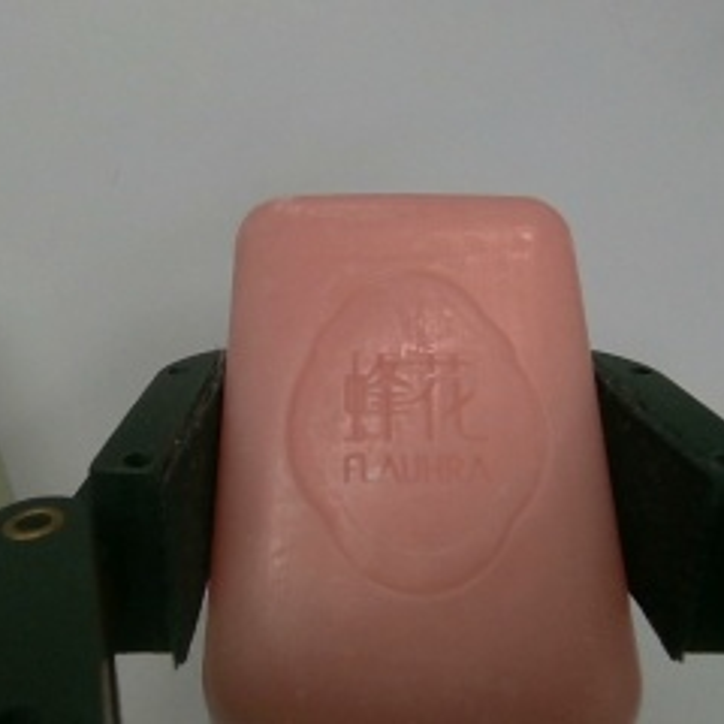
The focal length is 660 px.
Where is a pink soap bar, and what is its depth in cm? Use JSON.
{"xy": [417, 601], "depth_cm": 6.9}
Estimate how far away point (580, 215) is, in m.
0.210
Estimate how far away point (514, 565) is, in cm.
7.1
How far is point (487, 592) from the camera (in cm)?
7.0
